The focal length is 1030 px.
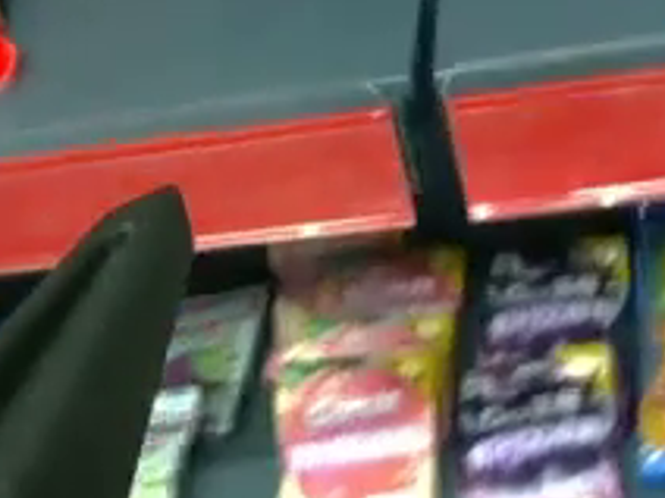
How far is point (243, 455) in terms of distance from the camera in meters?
0.76

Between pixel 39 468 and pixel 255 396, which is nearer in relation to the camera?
pixel 39 468

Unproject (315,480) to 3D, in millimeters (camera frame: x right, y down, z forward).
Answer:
(-10, 159, 708)

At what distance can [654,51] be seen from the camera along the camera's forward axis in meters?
0.30

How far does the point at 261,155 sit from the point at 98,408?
24.5cm

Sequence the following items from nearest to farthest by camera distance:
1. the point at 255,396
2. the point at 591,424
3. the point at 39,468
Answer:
the point at 39,468, the point at 591,424, the point at 255,396

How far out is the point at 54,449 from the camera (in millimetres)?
95

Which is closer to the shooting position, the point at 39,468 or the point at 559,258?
the point at 39,468

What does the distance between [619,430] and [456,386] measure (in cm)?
12.4

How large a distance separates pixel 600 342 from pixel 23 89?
43.6 centimetres

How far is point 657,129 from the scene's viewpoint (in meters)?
0.30

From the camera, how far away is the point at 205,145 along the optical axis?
1.149ft

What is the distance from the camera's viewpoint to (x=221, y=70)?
366 mm

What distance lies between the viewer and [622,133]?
30.8 centimetres

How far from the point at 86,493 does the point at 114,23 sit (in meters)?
0.33

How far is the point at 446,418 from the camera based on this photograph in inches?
27.90

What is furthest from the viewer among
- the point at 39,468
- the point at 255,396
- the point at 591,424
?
the point at 255,396

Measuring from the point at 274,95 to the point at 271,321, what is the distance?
50.0 centimetres

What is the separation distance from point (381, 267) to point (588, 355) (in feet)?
0.61

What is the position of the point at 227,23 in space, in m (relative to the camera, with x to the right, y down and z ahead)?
(-0.036, -0.081, 0.384)

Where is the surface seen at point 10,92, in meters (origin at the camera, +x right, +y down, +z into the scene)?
(-0.113, -0.056, 0.398)

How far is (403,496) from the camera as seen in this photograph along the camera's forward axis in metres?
0.68
